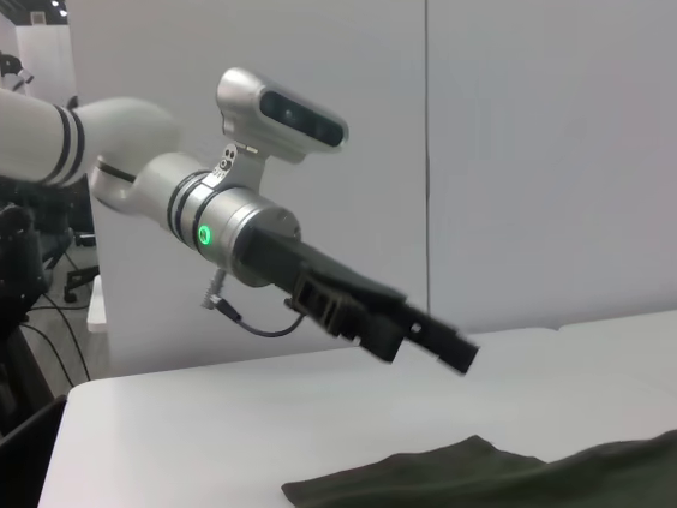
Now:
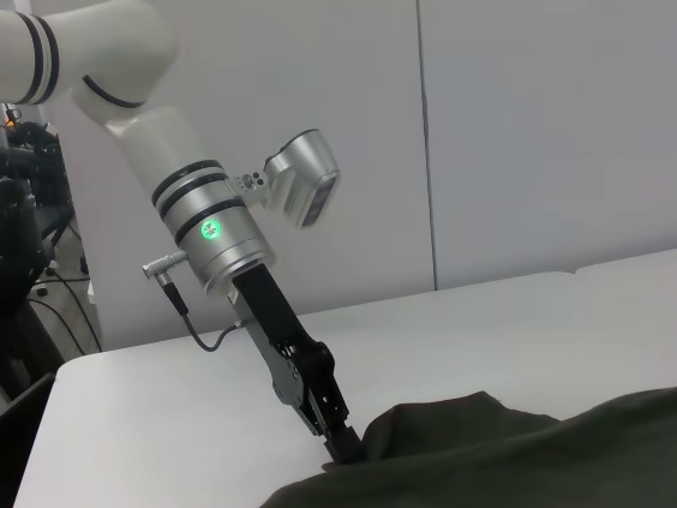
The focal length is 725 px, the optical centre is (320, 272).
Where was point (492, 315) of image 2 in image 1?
[483, 363]
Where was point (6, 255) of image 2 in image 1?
[7, 279]
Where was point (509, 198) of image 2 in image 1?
[501, 256]
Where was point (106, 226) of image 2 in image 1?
[125, 258]
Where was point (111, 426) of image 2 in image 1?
[126, 447]
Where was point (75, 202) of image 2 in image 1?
[98, 234]
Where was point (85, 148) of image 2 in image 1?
hidden
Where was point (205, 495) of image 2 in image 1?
out of view
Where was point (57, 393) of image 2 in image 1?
[70, 414]
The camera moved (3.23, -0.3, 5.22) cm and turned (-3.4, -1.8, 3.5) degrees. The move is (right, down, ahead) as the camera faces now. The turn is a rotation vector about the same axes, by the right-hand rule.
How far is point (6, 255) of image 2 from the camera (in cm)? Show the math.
Match in image 1: (7, 279)
Lens distortion: small
Corrected for the turn = (7, 279) rotated by (3.4, 1.8, -3.5) degrees = (33, 254)
Shift in x = 33 - 6 = 27 px
Pixels from centre = 33 - 320 = -287 px
Depth = (focal length · move right - pixels from centre · move ahead) / shift = (725 · 3.23 - (-287) · 5.22) / 27 = (2341.75 - (-1498.14)) / 27 = 3839.89 / 27 = 142.2 cm
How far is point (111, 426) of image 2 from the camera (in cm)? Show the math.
Match in image 1: (126, 447)
Lens distortion: small
Corrected for the turn = (126, 447) rotated by (3.4, 1.8, -3.5) degrees = (162, 411)
Shift in x = 162 - 111 = 51 px
Pixels from centre = 162 - 320 = -158 px
Depth = (focal length · move right - pixels from centre · move ahead) / shift = (725 · 3.23 - (-158) · 5.22) / 51 = (2341.75 - (-824.76)) / 51 = 3166.51 / 51 = 62.1 cm
